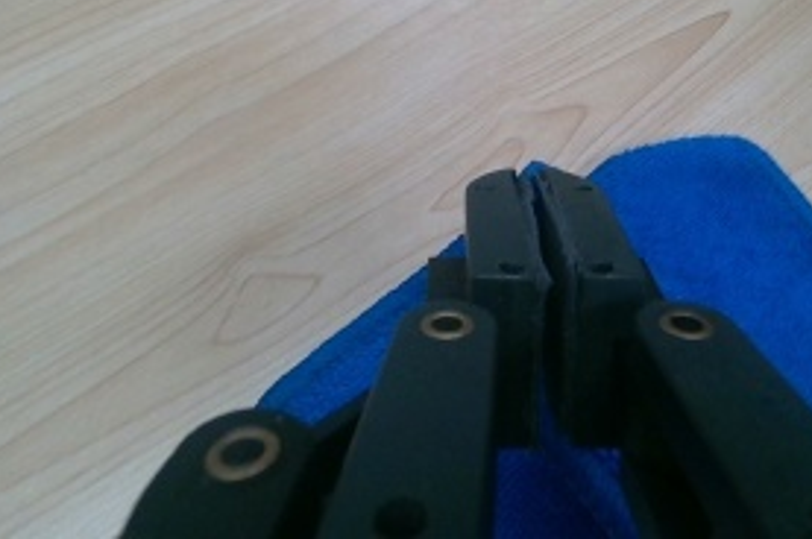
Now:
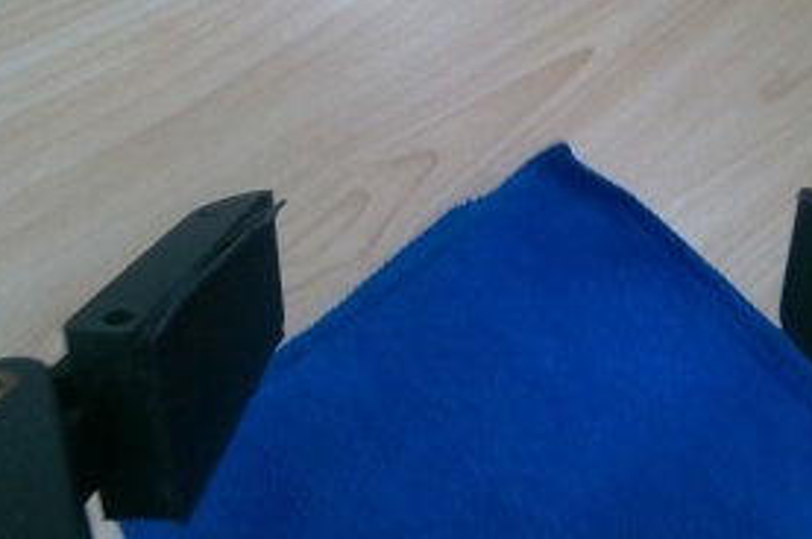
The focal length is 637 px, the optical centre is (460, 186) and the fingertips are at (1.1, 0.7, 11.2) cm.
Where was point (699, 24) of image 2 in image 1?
out of view
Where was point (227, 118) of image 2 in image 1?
[383, 67]
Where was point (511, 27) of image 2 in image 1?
out of view
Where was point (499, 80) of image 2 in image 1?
[642, 38]
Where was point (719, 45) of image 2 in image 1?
out of view
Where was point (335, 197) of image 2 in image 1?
[493, 144]
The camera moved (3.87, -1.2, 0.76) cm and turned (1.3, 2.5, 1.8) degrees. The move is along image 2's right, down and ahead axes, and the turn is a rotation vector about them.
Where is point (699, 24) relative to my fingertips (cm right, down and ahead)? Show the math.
Match in image 1: out of view, so can't triangulate
Depth ~ 23.8 cm
Right of the camera = (x - centre x) * depth / focal length = (699 - 460) * 23.8 / 637 = 8.9 cm
Down from the camera = (y - centre y) * depth / focal length = (24 - 186) * 23.8 / 637 = -6.1 cm
From the fingertips = (right, down, depth) - fingertips = (8.9, -6.1, 23.8) - (1.1, 0.7, 11.2) = (7.8, -6.8, 12.6) cm
Between the fingers? no
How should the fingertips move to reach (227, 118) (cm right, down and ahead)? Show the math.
Match in image 1: (383, 67)
Lens distortion: small
Corrected for the turn = (383, 67) rotated by (-1.3, -2.5, -1.8) degrees = (352, 84)
Disparity in x = 352 - 227 = 125 px
Pixels from centre = 352 - 460 = -108 px
Depth = (focal length * move right - pixels from centre * move ahead) / disparity = (637 * 3.87 - (-108) * 0.76) / 125 = (2465.19 - (-82.08)) / 125 = 2547.27 / 125 = 20.4 cm
Right of the camera = (x - centre x) * depth / focal length = (227 - 460) * 20.4 / 637 = -7.5 cm
Down from the camera = (y - centre y) * depth / focal length = (118 - 186) * 20.4 / 637 = -2.2 cm
From the fingertips = (right, down, depth) - fingertips = (-7.5, -2.2, 20.4) - (1.1, 0.7, 11.2) = (-8.6, -2.9, 9.2) cm
Between the fingers? no
